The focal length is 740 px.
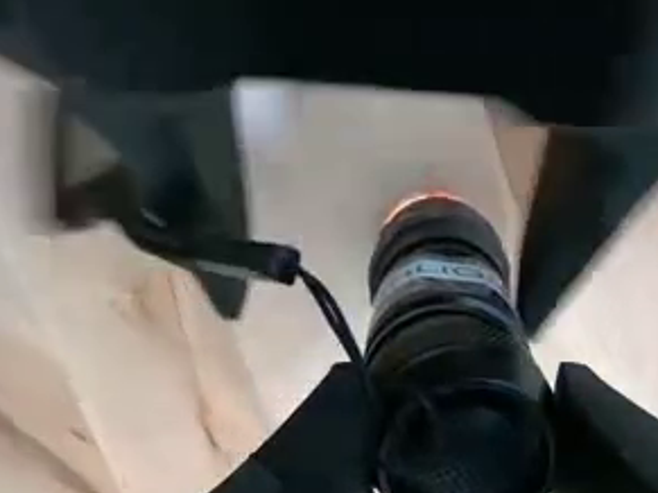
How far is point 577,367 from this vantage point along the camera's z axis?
0.334 feet

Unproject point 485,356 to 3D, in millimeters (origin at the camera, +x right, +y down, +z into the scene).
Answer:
(21, 14, 94)

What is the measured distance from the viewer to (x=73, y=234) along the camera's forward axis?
216 millimetres

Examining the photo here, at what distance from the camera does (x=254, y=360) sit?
0.706 feet

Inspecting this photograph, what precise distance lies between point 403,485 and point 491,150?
0.410ft

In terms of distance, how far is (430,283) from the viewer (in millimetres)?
119

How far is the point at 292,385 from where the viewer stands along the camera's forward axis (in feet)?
0.706

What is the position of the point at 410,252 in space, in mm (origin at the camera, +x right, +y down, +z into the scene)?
(15, 1, 135)

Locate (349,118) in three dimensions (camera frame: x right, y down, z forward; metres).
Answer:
(0.006, -0.034, 0.202)

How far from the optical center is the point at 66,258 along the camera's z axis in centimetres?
21.7

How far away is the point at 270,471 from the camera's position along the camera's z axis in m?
0.072

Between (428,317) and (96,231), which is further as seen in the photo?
(96,231)

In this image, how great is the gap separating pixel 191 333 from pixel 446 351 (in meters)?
0.132

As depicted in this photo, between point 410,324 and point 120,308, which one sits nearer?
point 410,324

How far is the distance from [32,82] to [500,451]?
0.173 m

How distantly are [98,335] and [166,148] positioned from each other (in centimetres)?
10.2

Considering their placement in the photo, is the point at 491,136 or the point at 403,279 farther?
the point at 491,136

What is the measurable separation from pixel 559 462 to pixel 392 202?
0.122 meters

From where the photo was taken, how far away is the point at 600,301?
201 millimetres

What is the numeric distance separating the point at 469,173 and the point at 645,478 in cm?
14.0

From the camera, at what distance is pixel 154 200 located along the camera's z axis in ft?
0.475
